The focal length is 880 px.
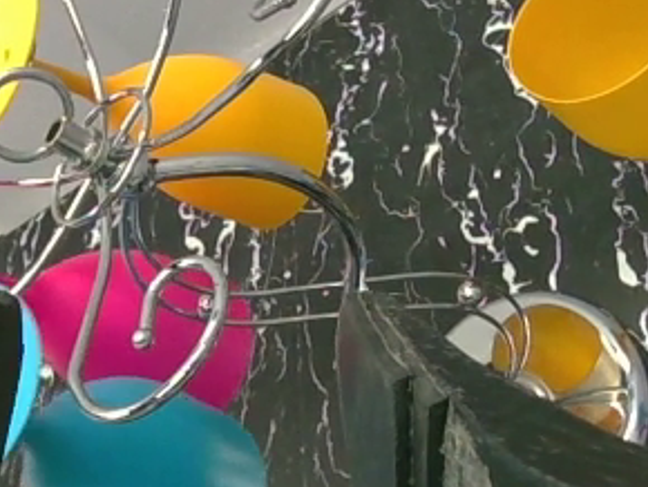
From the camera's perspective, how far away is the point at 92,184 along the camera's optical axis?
307 millimetres

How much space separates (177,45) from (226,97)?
2.020 ft

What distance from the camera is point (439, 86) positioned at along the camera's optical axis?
0.684 metres

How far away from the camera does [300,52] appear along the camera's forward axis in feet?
2.690

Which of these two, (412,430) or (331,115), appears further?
(331,115)

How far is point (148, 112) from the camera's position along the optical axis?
297 mm

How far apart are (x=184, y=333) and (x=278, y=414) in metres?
0.259

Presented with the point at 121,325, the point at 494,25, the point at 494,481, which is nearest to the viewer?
the point at 494,481

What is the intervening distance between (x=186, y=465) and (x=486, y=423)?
10.05 inches

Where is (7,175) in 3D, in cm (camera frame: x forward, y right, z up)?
(101.9, -38.0, 8.1)

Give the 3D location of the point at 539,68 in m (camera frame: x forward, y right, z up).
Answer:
(0.424, 0.100, 0.083)

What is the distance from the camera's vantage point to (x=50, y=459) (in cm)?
31.9

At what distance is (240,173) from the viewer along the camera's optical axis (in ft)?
1.081

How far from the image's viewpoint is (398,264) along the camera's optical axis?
2.080 feet

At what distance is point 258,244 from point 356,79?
16.4cm

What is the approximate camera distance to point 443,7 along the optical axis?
2.358 feet

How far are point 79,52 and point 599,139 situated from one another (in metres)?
0.610

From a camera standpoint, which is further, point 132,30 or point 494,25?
point 132,30

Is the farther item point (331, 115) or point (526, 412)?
point (331, 115)

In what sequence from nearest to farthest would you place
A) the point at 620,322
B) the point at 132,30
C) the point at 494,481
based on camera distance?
the point at 494,481, the point at 620,322, the point at 132,30

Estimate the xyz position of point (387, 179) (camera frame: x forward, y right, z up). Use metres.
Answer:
(0.678, 0.047, 0.049)

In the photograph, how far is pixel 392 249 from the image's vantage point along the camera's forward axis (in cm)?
64.5
